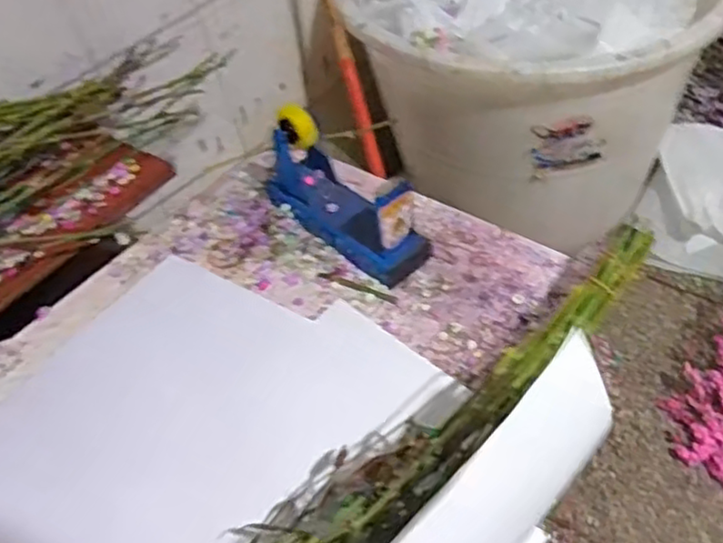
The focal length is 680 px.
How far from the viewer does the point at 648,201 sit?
1473 mm

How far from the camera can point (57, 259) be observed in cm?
81.8

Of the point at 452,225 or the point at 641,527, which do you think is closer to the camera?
the point at 452,225

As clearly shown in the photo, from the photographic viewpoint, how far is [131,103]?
0.972 meters

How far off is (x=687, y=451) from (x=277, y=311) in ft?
2.722

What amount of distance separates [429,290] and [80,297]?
36.0cm

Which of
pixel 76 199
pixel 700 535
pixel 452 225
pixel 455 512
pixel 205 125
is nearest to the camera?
pixel 455 512

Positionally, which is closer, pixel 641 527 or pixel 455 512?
pixel 455 512

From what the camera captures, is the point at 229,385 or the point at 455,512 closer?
the point at 455,512

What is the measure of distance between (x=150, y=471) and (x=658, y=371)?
994 mm

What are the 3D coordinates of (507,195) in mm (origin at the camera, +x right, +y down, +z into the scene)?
(276, -142, 1251)

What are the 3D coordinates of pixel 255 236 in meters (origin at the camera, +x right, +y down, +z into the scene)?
(-0.111, -0.037, 0.771)

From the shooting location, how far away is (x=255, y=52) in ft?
4.339

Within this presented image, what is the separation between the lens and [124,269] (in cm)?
78.2

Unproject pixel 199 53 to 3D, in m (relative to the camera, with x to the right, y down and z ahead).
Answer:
(-0.262, -0.364, 1.205)

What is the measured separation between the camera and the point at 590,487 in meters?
1.154

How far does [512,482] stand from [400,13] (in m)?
0.942

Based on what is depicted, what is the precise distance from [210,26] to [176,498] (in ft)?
2.682

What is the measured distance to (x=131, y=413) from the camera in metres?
0.710

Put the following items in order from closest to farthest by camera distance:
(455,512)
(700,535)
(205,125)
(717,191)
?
1. (455,512)
2. (700,535)
3. (205,125)
4. (717,191)

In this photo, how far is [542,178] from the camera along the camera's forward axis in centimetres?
122.4

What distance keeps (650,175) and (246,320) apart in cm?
110.7

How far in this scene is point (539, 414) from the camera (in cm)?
38.5
